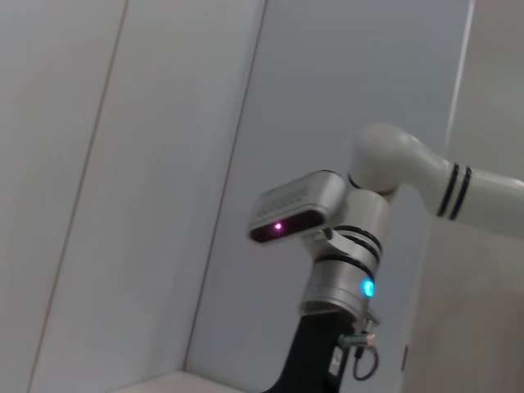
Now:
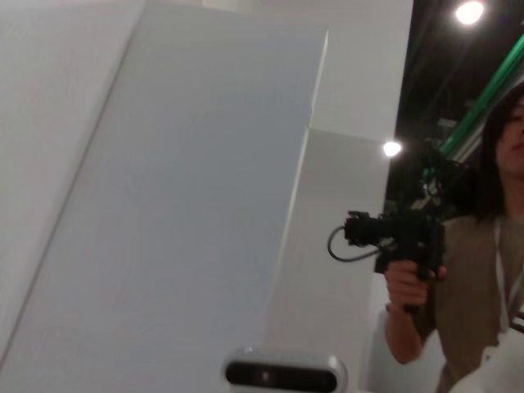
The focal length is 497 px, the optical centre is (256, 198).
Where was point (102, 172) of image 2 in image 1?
[269, 77]
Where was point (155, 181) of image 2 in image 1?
[316, 79]
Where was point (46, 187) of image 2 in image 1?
[224, 98]
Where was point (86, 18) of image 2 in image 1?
out of view
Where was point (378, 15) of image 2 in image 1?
out of view
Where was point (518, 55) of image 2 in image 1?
out of view
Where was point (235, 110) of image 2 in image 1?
out of view
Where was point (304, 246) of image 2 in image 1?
[481, 125]
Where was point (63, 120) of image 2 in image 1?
[230, 35]
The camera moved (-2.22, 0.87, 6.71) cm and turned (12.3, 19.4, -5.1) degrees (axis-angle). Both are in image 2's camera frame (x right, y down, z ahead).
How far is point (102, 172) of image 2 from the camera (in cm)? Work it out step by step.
Match in image 1: (269, 77)
Lens distortion: small
Corrected for the turn = (269, 77) rotated by (-12.3, -19.4, 5.1) degrees = (104, 178)
Shift in y = 178 - 172 = 6 px, too small to triangulate
Depth by eye ≈ 83.6 cm
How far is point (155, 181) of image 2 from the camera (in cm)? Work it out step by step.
Match in image 1: (316, 79)
Lens distortion: small
Corrected for the turn = (316, 79) rotated by (-12.3, -19.4, 5.1) degrees = (151, 186)
Shift in y = 186 - 181 = 5 px, too small to triangulate
Depth by eye ≈ 83.0 cm
